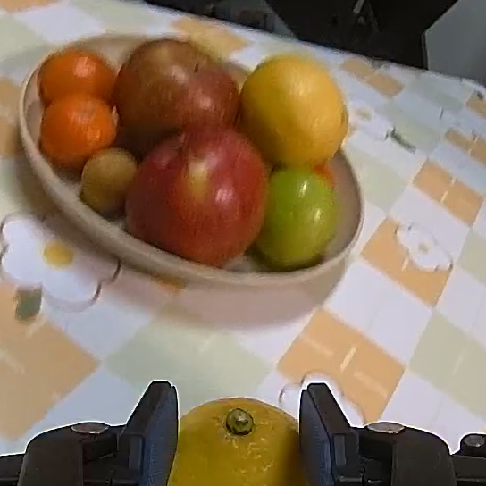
Question: To decrease the gap between the lemon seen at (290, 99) and the red apple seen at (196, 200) by moving only the lemon, do I sweep it right or left in the image?
[a] left
[b] right
Answer: a

Question: For a vector drawn from the red apple to the lemon in image coordinates, does its horizontal component point left or right?
[a] left
[b] right
Answer: b

Question: With pixel columns counted from the left edge, is the centre column minus the beige plate seen at (62, 188)'s column negative or positive?
[a] positive
[b] negative
Answer: a

